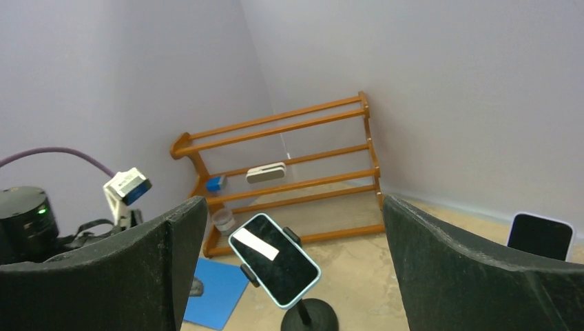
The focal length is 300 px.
Prompt: the phone near 284,269, width
I need it in centimetres. Format: JSON
Response: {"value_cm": 7.3}

Prompt: What's the distance to the stand near 310,316 from the camera position? I need it in centimetres. Format: JSON
Response: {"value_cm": 57.8}

Prompt: What is the depth value of the phone near 284,269? I need it in centimetres. Format: JSON
Response: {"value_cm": 42.2}

